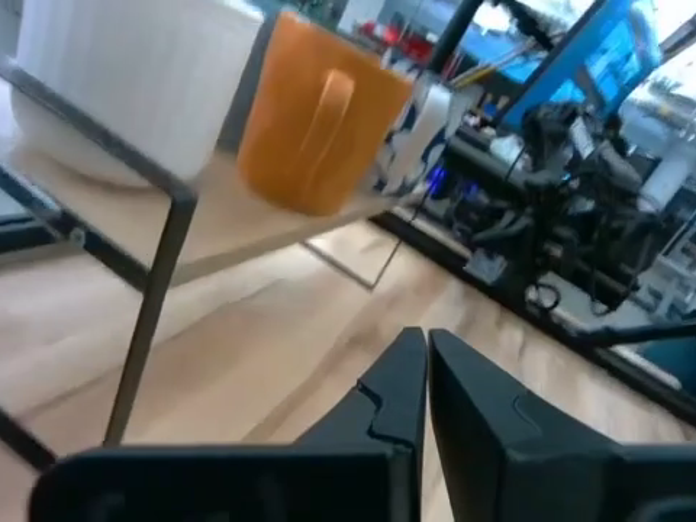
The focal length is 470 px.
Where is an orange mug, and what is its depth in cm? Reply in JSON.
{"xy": [329, 100], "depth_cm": 22.9}
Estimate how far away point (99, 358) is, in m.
0.267
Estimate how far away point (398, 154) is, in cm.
37.2
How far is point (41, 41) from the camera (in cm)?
16.8
